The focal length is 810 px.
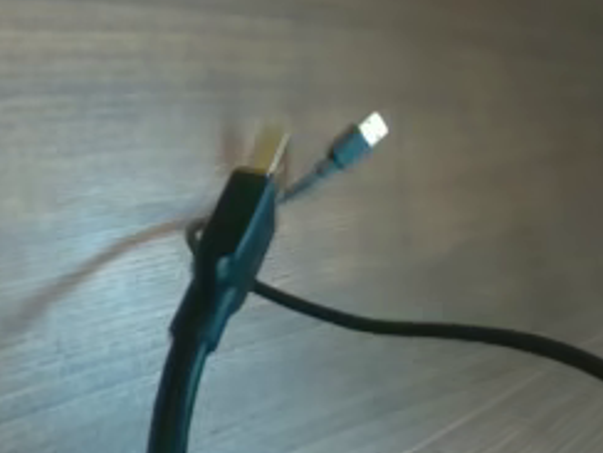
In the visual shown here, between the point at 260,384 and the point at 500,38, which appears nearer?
the point at 260,384

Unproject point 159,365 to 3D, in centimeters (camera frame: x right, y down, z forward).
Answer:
(-6.6, 6.4, 36.6)

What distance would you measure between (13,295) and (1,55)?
0.320 ft

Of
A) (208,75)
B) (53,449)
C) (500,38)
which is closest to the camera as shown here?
(53,449)

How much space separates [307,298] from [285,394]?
0.057m

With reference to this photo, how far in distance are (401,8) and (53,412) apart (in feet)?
1.211

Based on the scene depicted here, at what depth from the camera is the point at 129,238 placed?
0.359 m

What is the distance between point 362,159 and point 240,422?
18.7cm

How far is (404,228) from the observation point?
544mm

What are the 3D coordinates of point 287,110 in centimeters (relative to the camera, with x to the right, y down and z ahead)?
(-1.0, -6.4, 46.0)

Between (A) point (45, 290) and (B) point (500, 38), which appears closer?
(A) point (45, 290)

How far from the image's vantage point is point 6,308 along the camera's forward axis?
30.4 cm

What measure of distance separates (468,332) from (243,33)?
279 mm

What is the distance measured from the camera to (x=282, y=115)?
0.456m

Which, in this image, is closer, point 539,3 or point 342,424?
point 342,424

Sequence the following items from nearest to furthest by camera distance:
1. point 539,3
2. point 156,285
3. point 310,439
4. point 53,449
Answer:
point 53,449, point 156,285, point 310,439, point 539,3

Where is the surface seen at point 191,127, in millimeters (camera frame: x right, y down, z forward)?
(-55, -48, 398)

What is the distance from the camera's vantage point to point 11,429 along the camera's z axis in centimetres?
29.9

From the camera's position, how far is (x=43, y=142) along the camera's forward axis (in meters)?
0.328

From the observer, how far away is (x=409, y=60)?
56.8cm

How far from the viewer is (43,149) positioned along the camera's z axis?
1.073 feet

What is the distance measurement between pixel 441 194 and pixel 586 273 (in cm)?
25.9

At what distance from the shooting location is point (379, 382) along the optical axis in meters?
0.506
